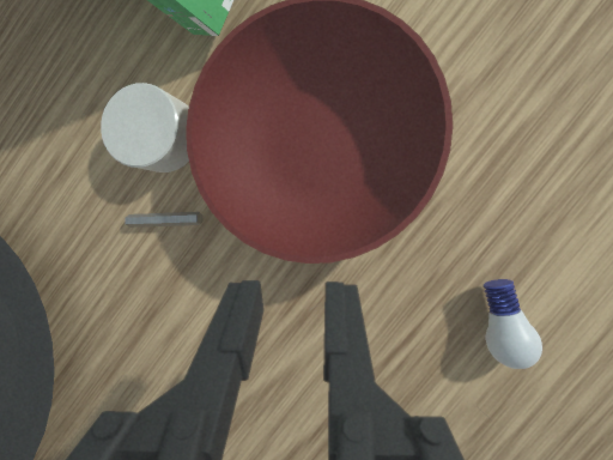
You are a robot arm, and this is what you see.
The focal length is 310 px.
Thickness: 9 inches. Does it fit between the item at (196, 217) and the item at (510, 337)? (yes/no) no
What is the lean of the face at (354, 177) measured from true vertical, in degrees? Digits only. 90
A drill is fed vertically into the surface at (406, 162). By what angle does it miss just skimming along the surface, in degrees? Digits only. 48
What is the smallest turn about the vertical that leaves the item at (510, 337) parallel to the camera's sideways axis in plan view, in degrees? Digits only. 77
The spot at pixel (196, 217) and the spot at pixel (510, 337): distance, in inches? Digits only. 7
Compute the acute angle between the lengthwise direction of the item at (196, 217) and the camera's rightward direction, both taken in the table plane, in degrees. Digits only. 2
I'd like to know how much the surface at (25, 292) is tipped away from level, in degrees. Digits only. 20
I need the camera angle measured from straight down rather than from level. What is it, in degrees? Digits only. 12
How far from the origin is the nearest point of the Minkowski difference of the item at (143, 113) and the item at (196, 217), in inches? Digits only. 1
